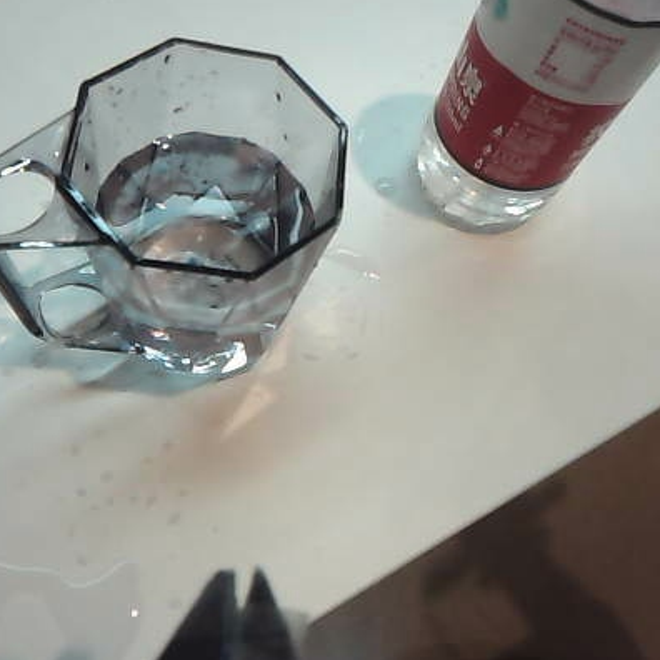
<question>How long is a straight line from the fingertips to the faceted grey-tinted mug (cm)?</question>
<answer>About 21.6 centimeters.</answer>
